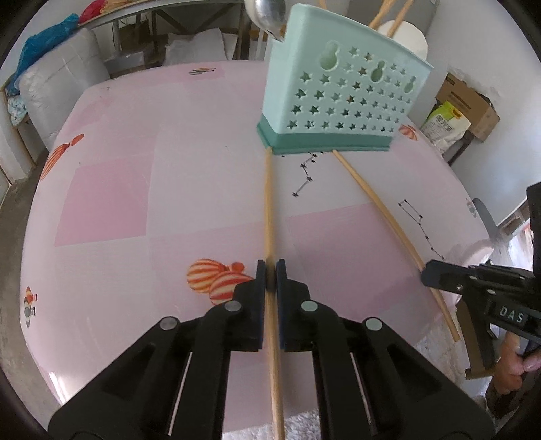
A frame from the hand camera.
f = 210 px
less depth (the point at (138, 199) vs the point at (148, 86)): the point at (138, 199)
distance between the point at (389, 267) and the mint-green utensil holder located at (338, 98): 154 millimetres
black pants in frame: no
estimated 3D distance, the wooden chopstick located at (268, 202) to the point at (344, 312): 97 millimetres
the point at (312, 50) distance from viewpoint: 115 millimetres
pixel of the pink table: (135, 202)
